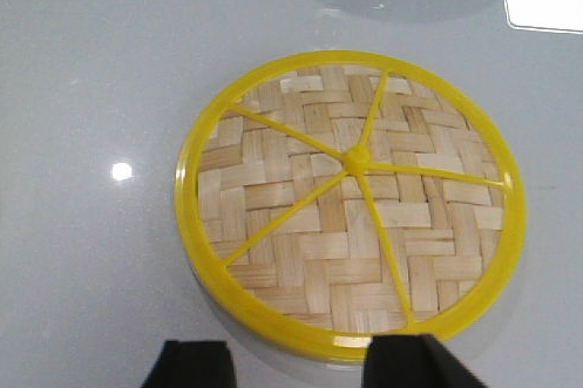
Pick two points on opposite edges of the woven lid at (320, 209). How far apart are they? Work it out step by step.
Real span: about 21.8 cm
Opposite edges: (185, 244), (511, 160)
Span in pixels = sqrt((511 - 185)^2 + (244 - 160)^2) = 337 px
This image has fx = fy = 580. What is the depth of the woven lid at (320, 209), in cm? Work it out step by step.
Depth = focal length * real span / span in pixels = 580 * 21.8 / 337 = 37.5 cm
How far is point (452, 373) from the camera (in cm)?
9.4
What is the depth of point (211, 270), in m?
0.337
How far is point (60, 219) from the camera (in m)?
0.366
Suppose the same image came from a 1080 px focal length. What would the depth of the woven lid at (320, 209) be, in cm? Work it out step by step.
Depth = focal length * real span / span in pixels = 1080 * 21.8 / 337 = 69.9 cm
